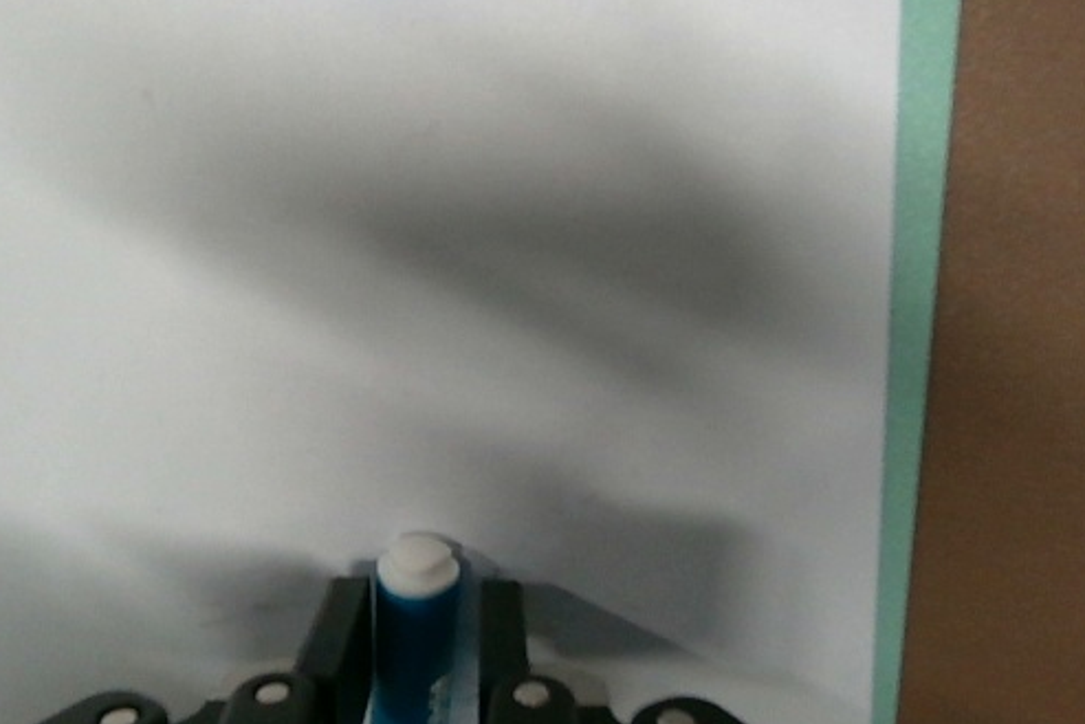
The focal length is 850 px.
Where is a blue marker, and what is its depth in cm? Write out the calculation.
Location: (421, 573)
Endpoints: (375, 690), (448, 695)
Span in the image = √((448 − 375)² + (695 − 690)²) = 73 px
Real span ≈ 1.3 cm
Depth = focal length × real span ÷ span in the image = 850 × 1.3 ÷ 73 = 15.1 cm
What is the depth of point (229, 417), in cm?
16.2
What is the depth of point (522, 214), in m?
0.146
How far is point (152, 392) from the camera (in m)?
0.162
